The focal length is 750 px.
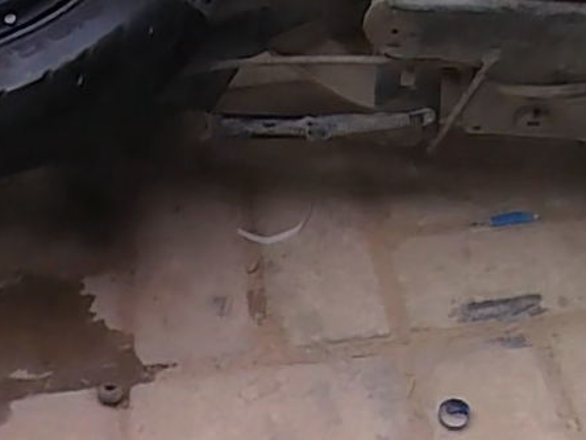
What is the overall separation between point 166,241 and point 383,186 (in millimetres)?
187

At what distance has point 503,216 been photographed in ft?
1.983

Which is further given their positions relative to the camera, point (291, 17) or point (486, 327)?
point (291, 17)

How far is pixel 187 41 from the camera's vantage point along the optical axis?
19.67 inches

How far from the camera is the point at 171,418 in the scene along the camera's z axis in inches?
19.92

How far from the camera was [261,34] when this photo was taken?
62.4 cm

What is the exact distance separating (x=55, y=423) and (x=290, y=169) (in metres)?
0.278

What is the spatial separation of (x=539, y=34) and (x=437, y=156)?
0.166m

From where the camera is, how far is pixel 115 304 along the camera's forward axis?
0.568m

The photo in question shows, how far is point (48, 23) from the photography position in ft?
1.482

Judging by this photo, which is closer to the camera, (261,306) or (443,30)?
(443,30)

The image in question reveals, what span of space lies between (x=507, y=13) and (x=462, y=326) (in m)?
0.224

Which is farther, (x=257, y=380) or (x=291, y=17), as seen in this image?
(x=291, y=17)

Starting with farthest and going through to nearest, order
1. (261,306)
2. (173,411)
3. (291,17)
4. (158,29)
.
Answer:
(291,17) > (261,306) > (173,411) > (158,29)

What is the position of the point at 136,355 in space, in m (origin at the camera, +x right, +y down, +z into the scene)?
(-0.112, 0.096, 0.544)

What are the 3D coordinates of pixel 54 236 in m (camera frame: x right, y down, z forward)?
(-0.194, 0.013, 0.621)

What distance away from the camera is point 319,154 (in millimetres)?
654

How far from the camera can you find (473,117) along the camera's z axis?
0.559 m

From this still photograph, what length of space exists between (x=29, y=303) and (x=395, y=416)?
0.286 meters

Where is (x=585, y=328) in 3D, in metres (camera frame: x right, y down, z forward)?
(0.214, 0.080, 0.539)

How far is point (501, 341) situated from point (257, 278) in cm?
18.6

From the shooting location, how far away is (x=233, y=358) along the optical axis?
532 millimetres

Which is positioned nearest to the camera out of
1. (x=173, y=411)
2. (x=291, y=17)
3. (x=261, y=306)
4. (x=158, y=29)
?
(x=158, y=29)
